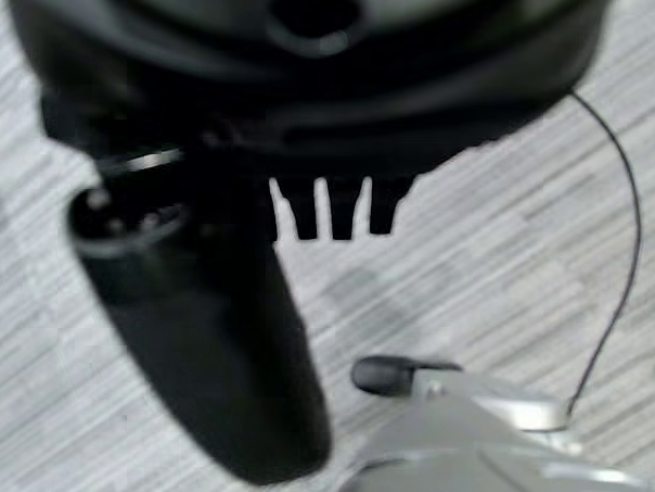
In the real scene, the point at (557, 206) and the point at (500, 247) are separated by 11.7 centimeters, point to point.
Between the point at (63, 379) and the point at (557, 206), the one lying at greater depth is the point at (63, 379).
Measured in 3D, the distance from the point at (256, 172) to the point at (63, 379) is 99.3 centimeters.
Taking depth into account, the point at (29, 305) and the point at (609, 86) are 137.6 centimeters apart.
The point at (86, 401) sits 74.1 centimeters from the camera.
